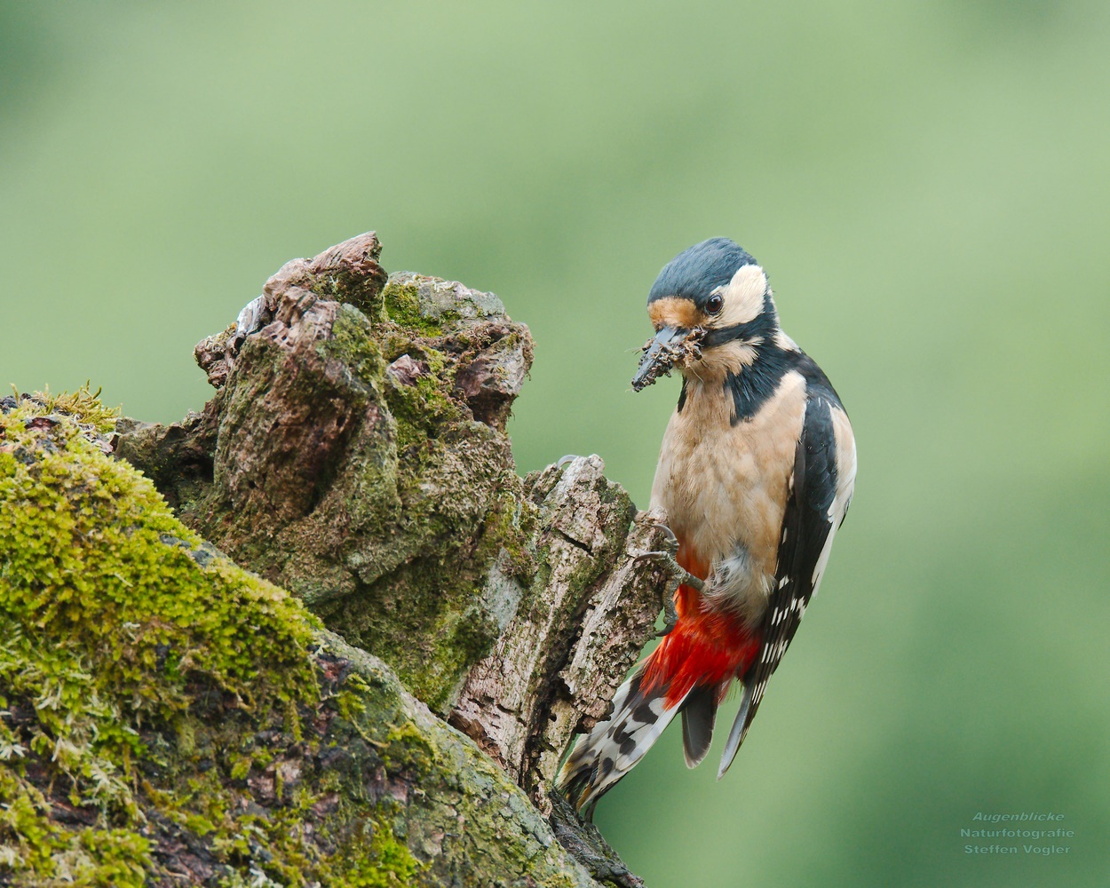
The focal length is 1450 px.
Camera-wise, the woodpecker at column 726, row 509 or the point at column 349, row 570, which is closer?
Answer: point at column 349, row 570
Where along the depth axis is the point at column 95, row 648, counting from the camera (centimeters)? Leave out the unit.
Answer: 29.9
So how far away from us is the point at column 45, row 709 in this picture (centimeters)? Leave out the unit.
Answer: 29.3
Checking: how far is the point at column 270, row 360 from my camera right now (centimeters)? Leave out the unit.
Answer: 33.5
